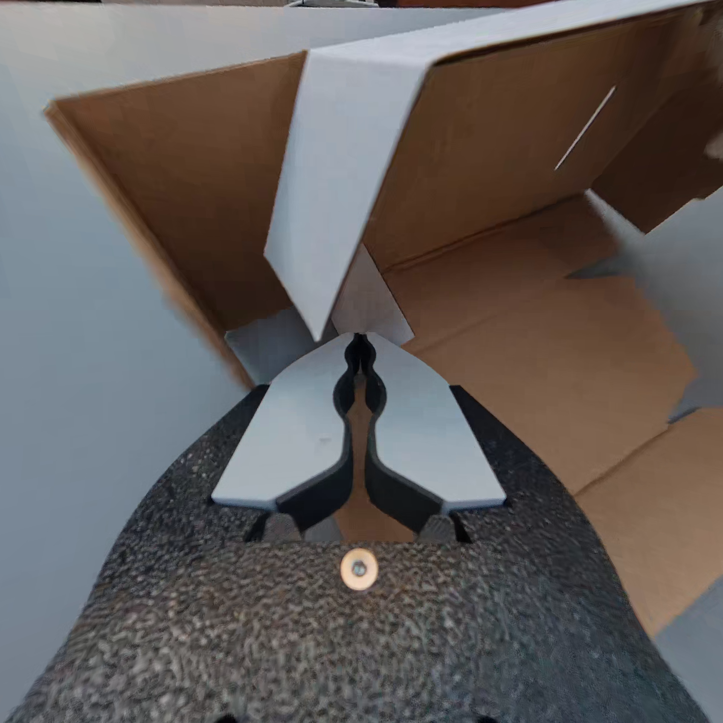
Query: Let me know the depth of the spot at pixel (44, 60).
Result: 17.5 centimeters or so.
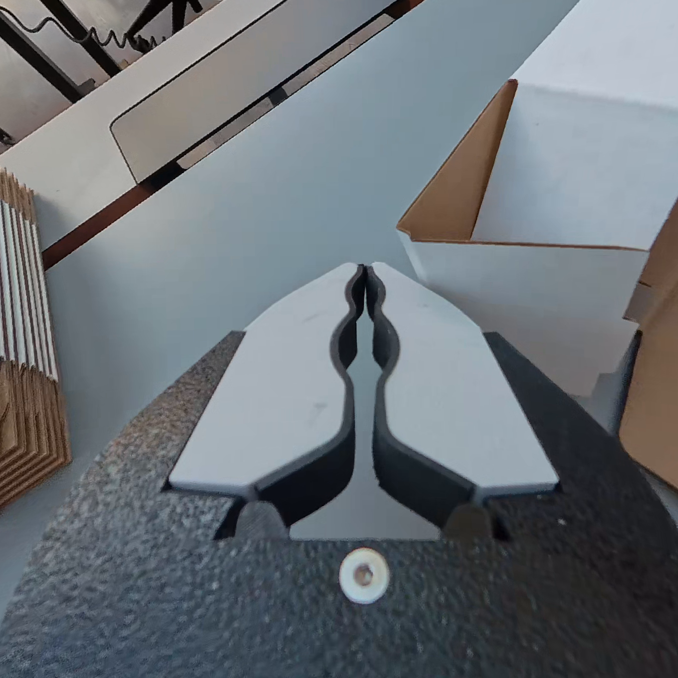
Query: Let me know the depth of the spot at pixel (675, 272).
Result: 16.3 centimeters or so.
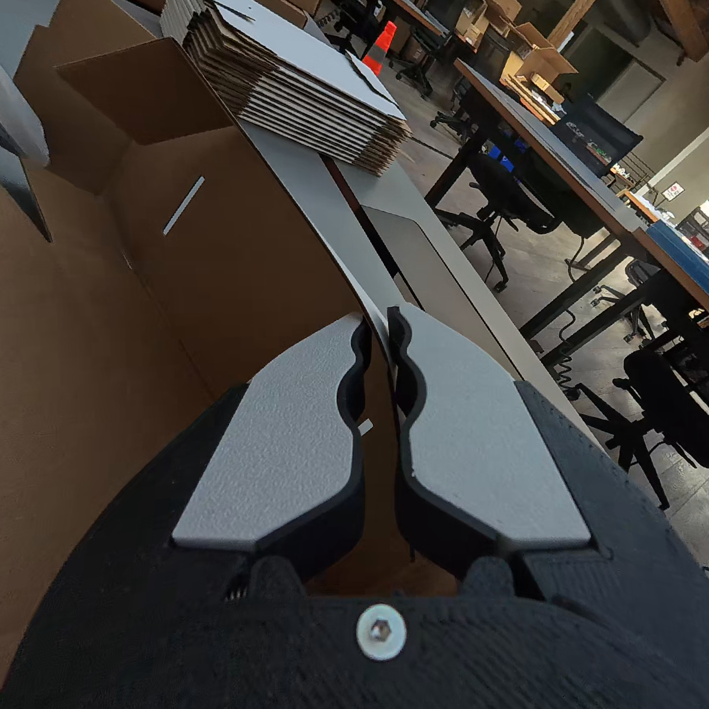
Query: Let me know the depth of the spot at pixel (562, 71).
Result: 425.8 centimeters or so.
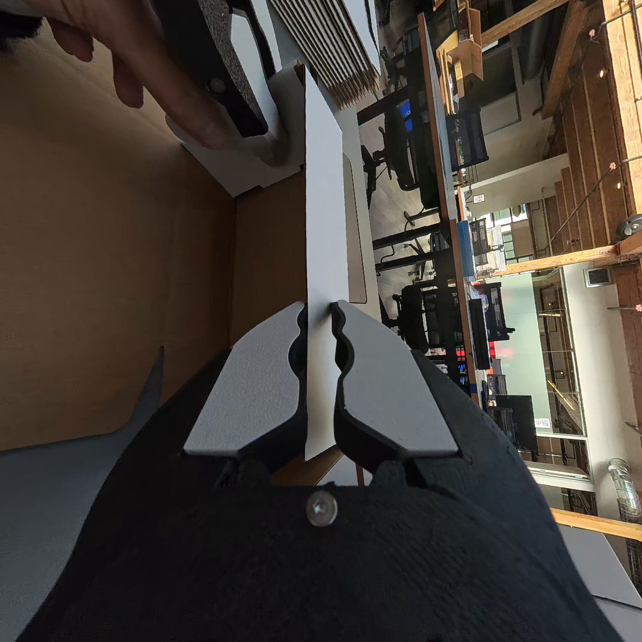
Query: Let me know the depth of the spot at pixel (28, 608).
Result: 11.1 centimeters or so.
